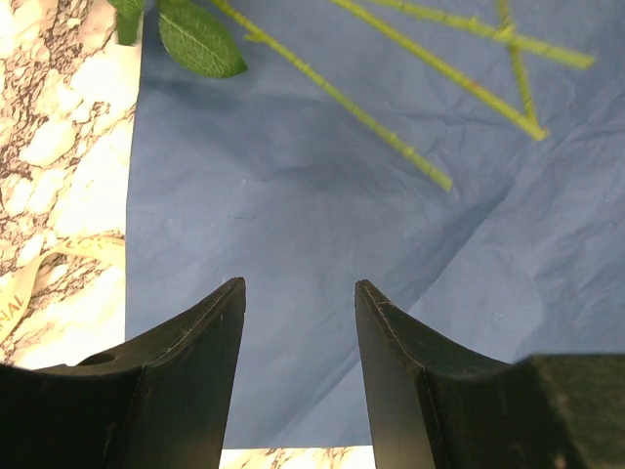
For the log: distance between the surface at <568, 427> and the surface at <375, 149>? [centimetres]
28.0 centimetres.
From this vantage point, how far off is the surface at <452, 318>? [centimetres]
31.5 centimetres.
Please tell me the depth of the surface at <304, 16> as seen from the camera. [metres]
0.280 metres.
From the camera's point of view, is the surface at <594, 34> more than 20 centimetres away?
Yes.
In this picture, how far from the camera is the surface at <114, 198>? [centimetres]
27.2 centimetres.
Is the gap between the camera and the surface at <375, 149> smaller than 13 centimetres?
No.
